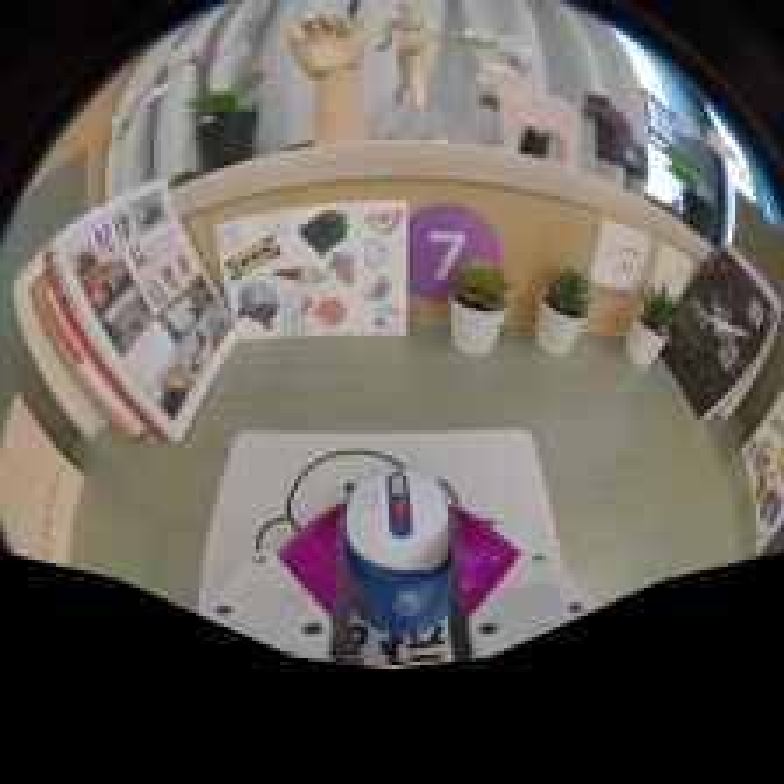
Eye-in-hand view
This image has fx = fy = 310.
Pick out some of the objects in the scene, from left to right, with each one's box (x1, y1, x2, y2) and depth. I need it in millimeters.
white mouse pad: [200, 430, 564, 612]; 218 mm
white sticker sheet: [217, 200, 410, 340]; 299 mm
purple round sign: [410, 203, 500, 304]; 280 mm
small potted succulent: [452, 259, 511, 357]; 276 mm
small potted succulent: [536, 270, 592, 357]; 282 mm
white wall socket: [592, 220, 651, 290]; 263 mm

